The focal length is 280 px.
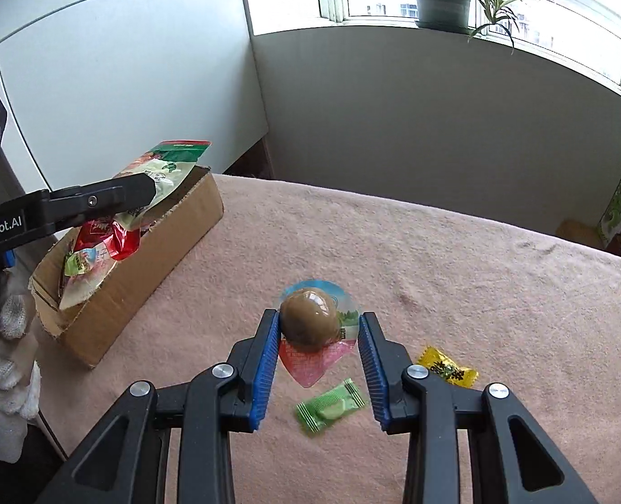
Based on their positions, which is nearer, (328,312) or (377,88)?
(328,312)

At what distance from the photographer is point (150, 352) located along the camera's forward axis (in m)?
0.218

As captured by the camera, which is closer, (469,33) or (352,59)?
(469,33)

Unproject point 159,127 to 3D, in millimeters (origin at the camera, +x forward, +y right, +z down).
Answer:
(459, -303, -249)

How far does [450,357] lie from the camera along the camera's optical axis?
0.188 meters

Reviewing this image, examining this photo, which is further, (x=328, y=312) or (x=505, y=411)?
(x=328, y=312)

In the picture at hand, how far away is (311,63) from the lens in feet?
1.995

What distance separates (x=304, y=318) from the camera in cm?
10.8

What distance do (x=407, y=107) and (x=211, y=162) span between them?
1.670 feet

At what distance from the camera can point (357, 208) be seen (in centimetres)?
31.7

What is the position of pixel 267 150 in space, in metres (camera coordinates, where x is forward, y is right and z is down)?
(0.873, -0.145, -0.336)

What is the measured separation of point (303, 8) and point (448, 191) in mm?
992

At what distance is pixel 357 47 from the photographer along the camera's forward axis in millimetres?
535

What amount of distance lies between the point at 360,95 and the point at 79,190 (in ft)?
2.273

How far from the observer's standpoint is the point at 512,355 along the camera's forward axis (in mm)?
174

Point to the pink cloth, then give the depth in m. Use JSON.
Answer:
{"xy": [450, 256], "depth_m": 0.252}

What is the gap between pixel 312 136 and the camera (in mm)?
774

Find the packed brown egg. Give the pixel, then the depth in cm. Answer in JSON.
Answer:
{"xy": [310, 324], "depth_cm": 10.7}

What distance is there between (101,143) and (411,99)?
0.678 metres
